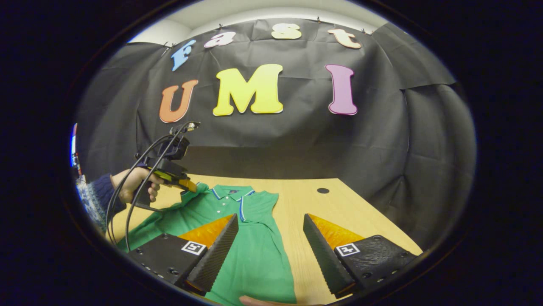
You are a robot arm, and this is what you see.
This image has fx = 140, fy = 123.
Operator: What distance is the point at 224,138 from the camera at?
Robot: 24.1 inches
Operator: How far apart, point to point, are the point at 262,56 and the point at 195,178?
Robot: 33.0 inches
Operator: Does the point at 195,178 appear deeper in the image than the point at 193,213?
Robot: yes
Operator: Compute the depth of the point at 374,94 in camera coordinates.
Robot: 19.7 inches
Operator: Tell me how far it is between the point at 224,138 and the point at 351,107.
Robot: 24.8 inches
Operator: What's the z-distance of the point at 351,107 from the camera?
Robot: 20.9 inches
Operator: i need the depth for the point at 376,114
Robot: 20.5 inches
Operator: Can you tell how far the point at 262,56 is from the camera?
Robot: 21.8 inches
